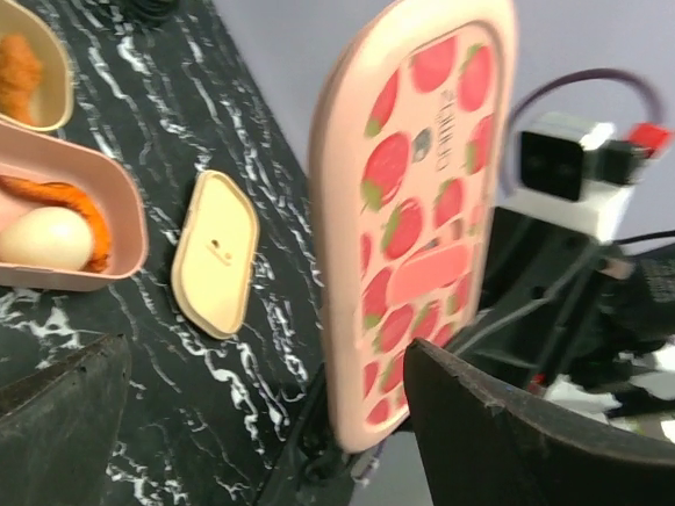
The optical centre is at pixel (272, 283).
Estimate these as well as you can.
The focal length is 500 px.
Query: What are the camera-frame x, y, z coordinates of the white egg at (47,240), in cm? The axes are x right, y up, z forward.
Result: (-14.4, 2.7, 32.0)
